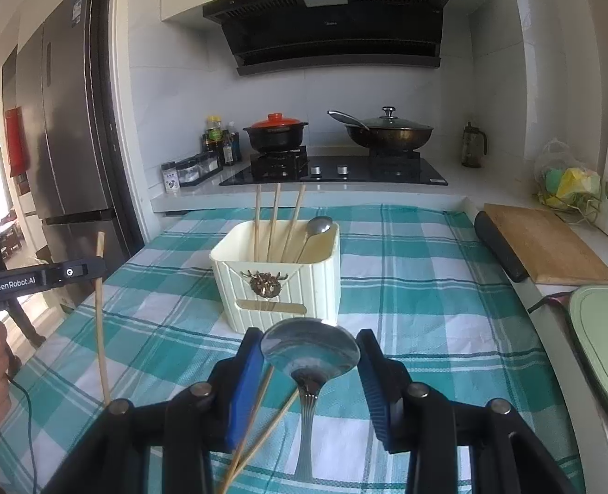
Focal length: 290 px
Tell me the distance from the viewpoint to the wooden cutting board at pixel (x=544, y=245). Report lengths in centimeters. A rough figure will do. Looks like 38 cm.
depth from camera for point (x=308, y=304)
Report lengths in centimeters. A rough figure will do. Somewhere near 34 cm.
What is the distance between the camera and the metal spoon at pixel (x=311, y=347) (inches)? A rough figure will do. Roughly 4 in from the viewpoint.
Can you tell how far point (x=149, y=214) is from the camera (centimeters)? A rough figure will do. Around 92 cm.
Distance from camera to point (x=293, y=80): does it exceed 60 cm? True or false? true
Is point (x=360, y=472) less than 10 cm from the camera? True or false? false
